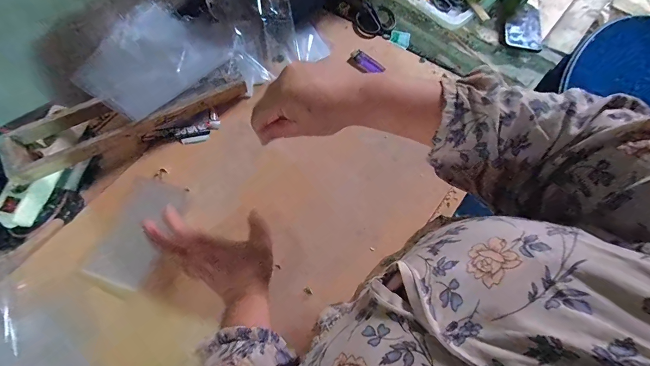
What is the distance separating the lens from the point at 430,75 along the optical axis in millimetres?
639

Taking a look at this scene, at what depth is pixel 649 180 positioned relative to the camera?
7.97 inches

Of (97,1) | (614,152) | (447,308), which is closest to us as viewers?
(447,308)

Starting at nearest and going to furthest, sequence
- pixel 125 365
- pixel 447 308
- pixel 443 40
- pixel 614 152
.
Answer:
pixel 447 308 → pixel 614 152 → pixel 125 365 → pixel 443 40

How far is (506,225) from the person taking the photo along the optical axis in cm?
24.3

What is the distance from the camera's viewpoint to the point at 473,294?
201 millimetres

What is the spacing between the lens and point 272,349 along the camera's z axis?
12.06 inches

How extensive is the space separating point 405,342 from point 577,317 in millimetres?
94

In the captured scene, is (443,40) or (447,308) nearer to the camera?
(447,308)

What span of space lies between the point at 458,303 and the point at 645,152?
0.546 feet

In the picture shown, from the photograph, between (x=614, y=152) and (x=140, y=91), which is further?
(x=140, y=91)

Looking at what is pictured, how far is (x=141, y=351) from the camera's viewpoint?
0.480 m

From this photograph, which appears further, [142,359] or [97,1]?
[97,1]

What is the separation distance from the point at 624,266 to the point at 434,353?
11.6 centimetres

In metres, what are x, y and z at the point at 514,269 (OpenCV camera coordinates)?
(0.122, 0.056, 0.201)

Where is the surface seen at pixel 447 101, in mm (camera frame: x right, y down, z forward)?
(108, -73, 276)

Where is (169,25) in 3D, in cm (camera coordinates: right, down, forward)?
(-31.5, -31.7, 62.9)

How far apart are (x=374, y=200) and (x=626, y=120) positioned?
0.358m

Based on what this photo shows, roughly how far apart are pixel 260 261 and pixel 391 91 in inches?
8.89

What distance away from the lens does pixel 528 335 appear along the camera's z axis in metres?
0.168

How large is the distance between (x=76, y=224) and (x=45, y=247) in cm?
5.7

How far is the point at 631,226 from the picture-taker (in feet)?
0.687

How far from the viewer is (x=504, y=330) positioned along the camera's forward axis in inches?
7.00
